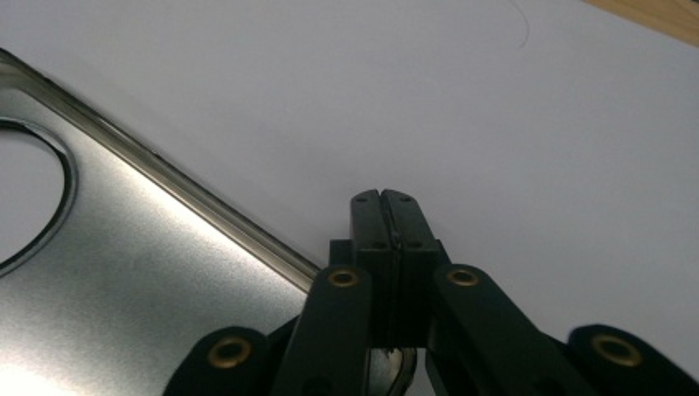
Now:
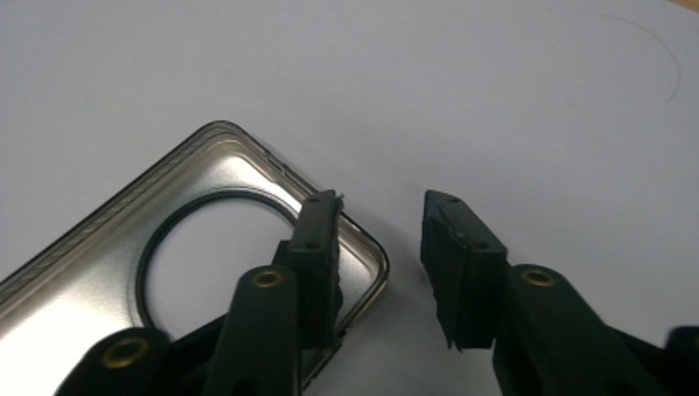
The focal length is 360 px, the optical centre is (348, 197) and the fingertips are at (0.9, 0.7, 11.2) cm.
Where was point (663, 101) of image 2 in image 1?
[516, 47]
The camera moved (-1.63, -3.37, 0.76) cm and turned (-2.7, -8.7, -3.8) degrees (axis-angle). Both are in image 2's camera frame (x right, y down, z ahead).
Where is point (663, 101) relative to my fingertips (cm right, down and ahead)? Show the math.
In image 1: (516, 47)
Lens distortion: small
With the camera's turn undone = (516, 47) rotated by (2.7, 8.7, 3.8) degrees = (605, 26)
Shift in y = 26 - 101 = -75 px
Pixels from centre = 26 - 197 = -171 px
Depth = (focal length * move down - pixels from centre * move ahead) / shift = (360 * (-3.37) - (-171) * 0.76) / (-75) = (-1213.2 - (-129.96)) / (-75) = -1083.24 / (-75) = 14.4 cm
Right of the camera = (x - centre x) * depth / focal length = (663 - 348) * 14.4 / 360 = 12.6 cm
Down from the camera = (y - centre y) * depth / focal length = (101 - 197) * 14.4 / 360 = -3.8 cm
Offset = (right, down, depth) - fingertips = (12.6, -3.8, 14.4) - (0.9, 0.7, 11.2) = (11.7, -4.5, 3.2) cm
Between the fingers? no
